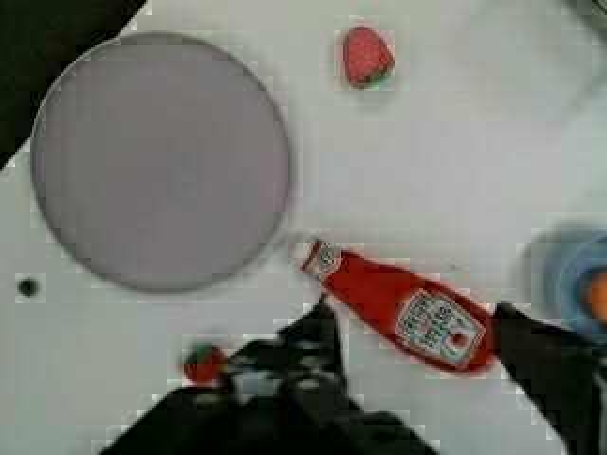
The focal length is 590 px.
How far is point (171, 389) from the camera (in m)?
0.597
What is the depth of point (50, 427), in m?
0.593
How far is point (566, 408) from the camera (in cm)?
14.3
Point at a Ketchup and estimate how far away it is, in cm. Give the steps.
Pixel: (403, 306)
Endpoints: (385, 336), (416, 275)
Apparent span = sqrt((416 - 385)**2 + (336 - 275)**2) = 68 px
Real span ~ 6.5 cm
Depth = focal length * real span / apparent span = 590 * 6.5 / 68 = 56.4 cm
